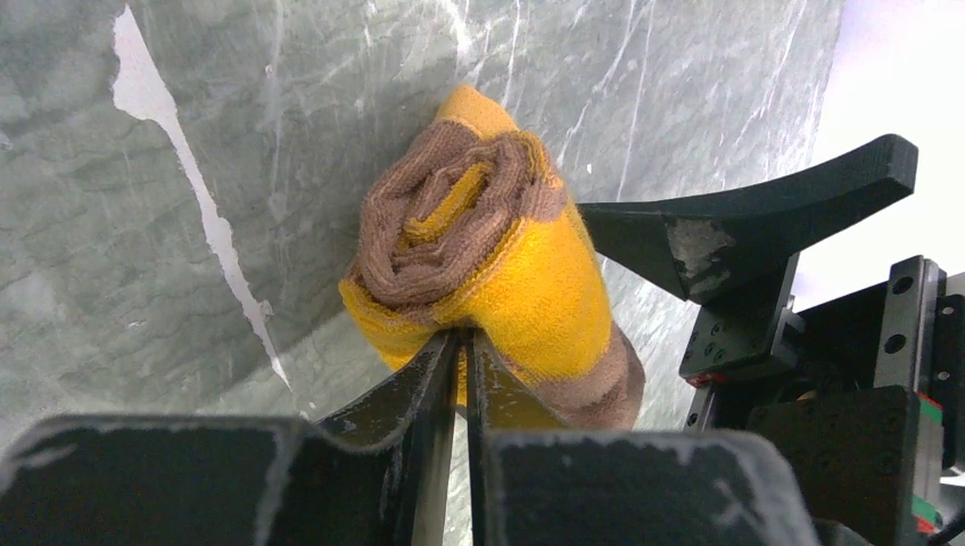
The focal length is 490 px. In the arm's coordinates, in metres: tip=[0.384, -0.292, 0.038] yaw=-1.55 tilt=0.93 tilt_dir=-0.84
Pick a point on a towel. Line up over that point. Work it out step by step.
Towel: at (477, 256)
Going straight down, the gripper lands at: (396, 303)
Error right in the image ≈ -0.008 m (measured in the arm's xy plane; from this camera angle, the point appears right of the landing spot)
Error up in the image ≈ 0.030 m
Image right, in the arm's axes = (cos(yaw), sin(yaw)) = (cos(-1.55), sin(-1.55)) = (0.021, -1.000)
Image up, in the arm's axes = (-sin(yaw), cos(yaw)) = (1.000, 0.021)
Move = error right × image right + error up × image up = -0.008 × (0.021, -1.000) + 0.030 × (1.000, 0.021) = (0.030, 0.009) m
Goal = tip + move = (0.384, -0.292) + (0.030, 0.009) = (0.414, -0.283) m
Distance to move = √(0.030² + 0.009²) = 0.031 m
Lined up before moving (within 0.02 m)? 0.031 ≥ 0.02, so no
